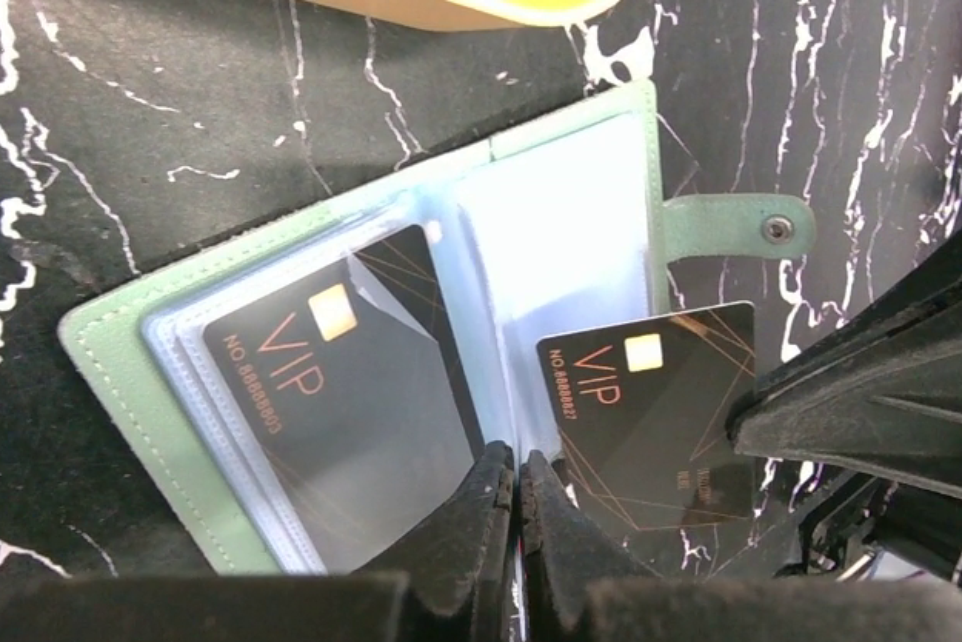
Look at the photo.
What is the Euclidean distance from the gripper fingertips to the black credit card at column 648, row 377? No need to be exact. Don't use digits. Four centimetres.
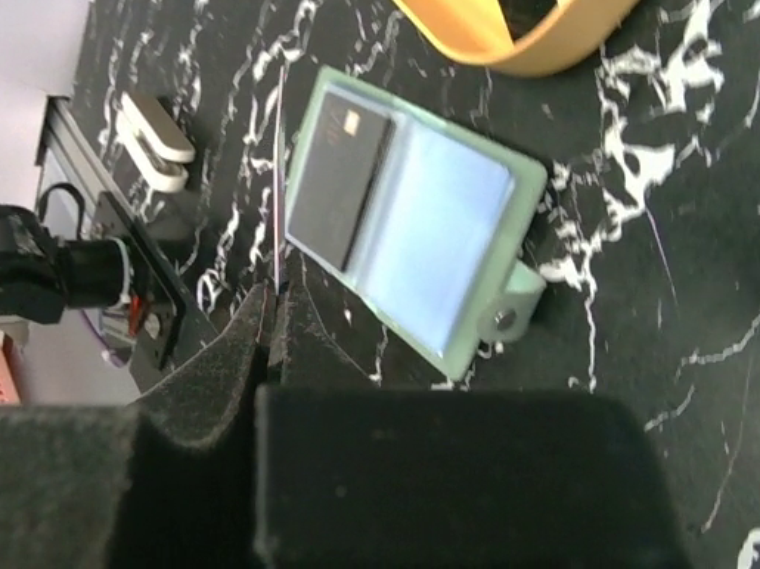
What is the Euclidean distance from the gripper fingertips to the black credit card at column 350, row 134? No need to be exact. Don't use digits. Twenty centimetres.
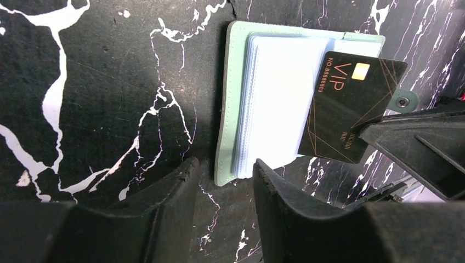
What is the Euclidean distance from the gripper fingertips to the black credit card at column 359, row 79? No need to be exact. Don't use digits. Eleven centimetres.
